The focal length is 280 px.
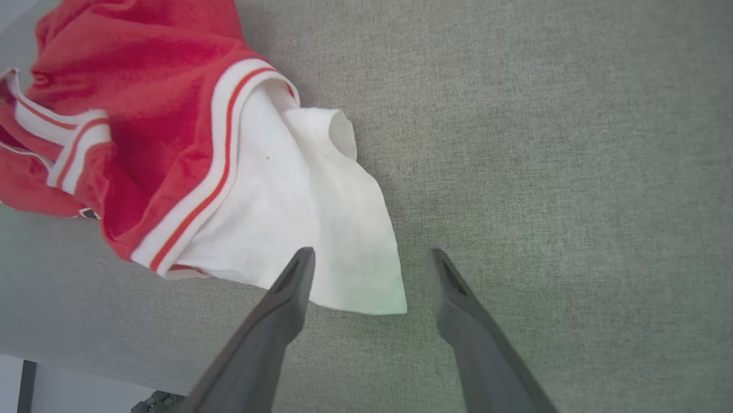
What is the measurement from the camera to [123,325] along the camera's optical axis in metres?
0.197

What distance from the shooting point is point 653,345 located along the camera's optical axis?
0.381 ft

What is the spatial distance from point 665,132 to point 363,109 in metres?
0.144

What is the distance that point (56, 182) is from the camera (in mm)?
153

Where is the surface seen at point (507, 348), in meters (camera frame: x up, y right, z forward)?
(-0.034, 0.034, 0.067)

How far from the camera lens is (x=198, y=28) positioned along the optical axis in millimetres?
149

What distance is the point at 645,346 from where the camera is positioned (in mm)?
117

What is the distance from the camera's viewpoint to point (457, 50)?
0.154 m

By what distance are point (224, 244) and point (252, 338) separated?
0.079 m

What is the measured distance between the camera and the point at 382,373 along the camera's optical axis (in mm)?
145

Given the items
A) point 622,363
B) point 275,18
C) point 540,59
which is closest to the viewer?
point 622,363

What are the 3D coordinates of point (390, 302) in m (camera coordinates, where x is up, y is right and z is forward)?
(-0.047, 0.012, 0.139)

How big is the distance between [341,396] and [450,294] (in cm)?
10.7

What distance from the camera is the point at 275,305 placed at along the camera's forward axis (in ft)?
0.255

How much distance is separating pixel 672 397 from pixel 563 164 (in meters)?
0.110

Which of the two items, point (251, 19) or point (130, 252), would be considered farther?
point (251, 19)

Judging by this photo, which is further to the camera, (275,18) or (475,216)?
(275,18)

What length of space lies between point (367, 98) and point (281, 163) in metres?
0.070

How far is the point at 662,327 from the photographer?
11.5 centimetres

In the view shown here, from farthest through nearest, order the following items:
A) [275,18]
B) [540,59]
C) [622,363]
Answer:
1. [275,18]
2. [540,59]
3. [622,363]

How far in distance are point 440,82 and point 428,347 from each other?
0.137 meters

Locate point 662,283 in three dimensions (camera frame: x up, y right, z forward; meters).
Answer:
(-0.033, 0.126, 0.116)
